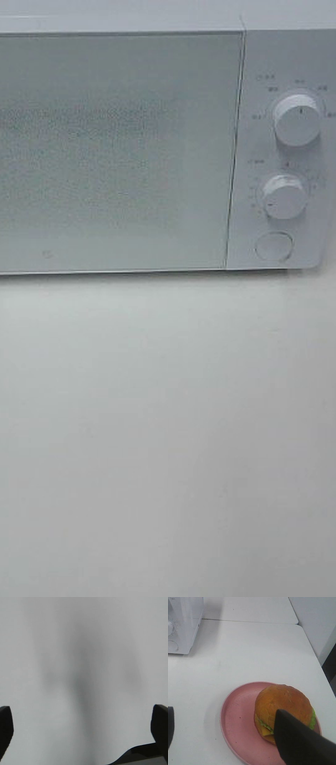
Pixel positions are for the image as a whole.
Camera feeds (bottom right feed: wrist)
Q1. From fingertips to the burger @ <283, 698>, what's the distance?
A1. 21.5 centimeters

